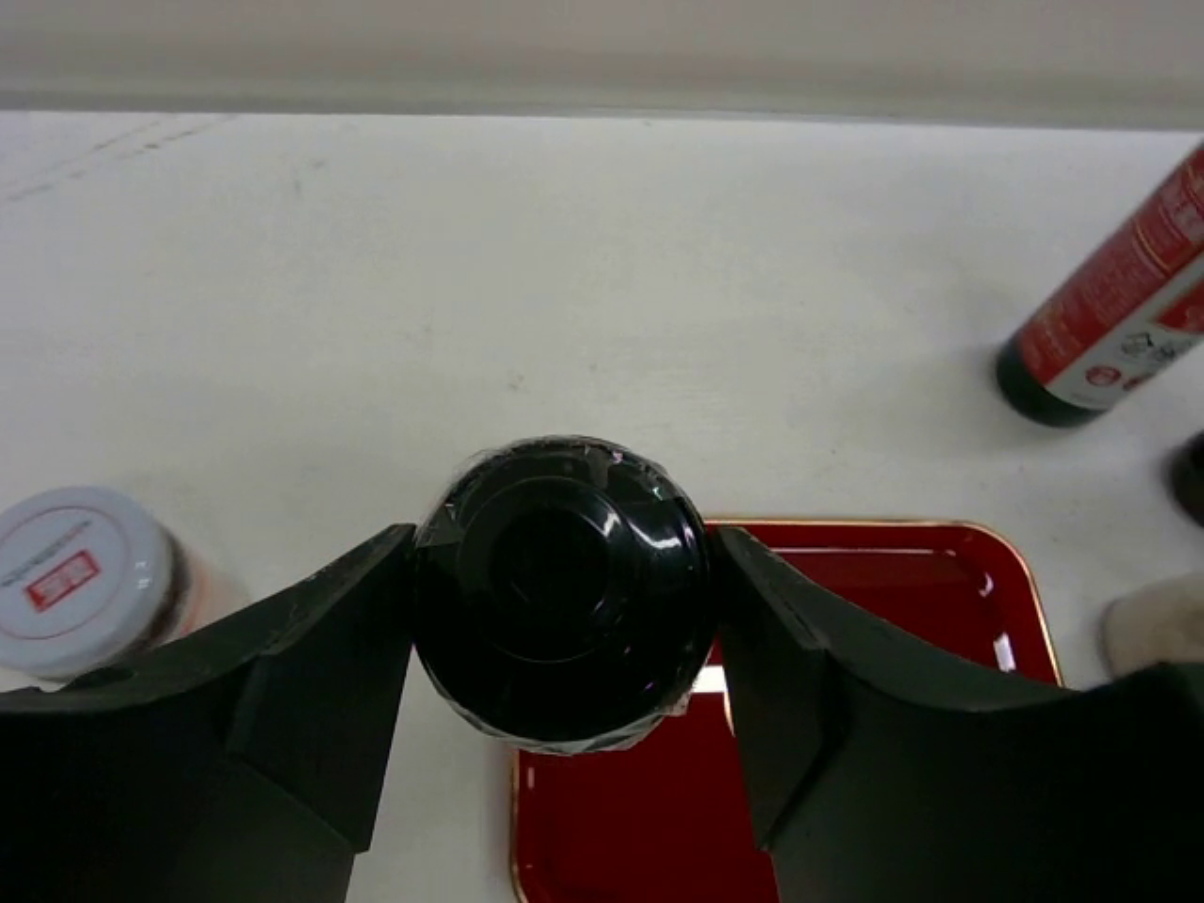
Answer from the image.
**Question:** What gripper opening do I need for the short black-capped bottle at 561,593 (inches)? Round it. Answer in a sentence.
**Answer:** To fit around the short black-capped bottle at 561,593, the fingers should spread 2 in.

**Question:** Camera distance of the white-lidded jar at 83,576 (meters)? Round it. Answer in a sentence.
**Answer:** The white-lidded jar at 83,576 lies at roughly 0.23 m from the camera.

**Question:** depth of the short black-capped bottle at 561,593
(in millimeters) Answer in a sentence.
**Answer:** Seen from the camera, the short black-capped bottle at 561,593 lies at a depth of 125 mm.

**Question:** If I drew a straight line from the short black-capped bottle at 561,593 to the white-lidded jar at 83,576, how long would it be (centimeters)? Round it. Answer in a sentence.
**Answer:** Measured point to point, the short black-capped bottle at 561,593 and the white-lidded jar at 83,576 are 19 cm apart.

